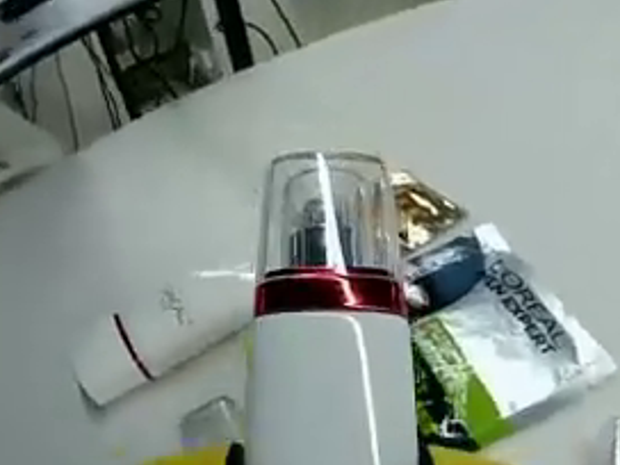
Query: Is the spot at (x=475, y=19) located more distant from the camera compared to the spot at (x=461, y=359)? Return a boolean.
Result: true
Query: The spot at (x=557, y=3) is how far from the camera?
Result: approx. 58.7 centimeters
Query: Farther one, the sachet near (x=516, y=352) or the spot at (x=17, y=222)?
Result: the spot at (x=17, y=222)
Query: Distance of the spot at (x=520, y=240) from the lens?
Result: approx. 27.4 centimeters
Query: For this image, determine the depth of the spot at (x=479, y=397).
Result: approx. 20.4 centimeters
Query: Work out how far the sachet near (x=516, y=352) is from the spot at (x=17, y=222).
Result: approx. 43.4 centimeters
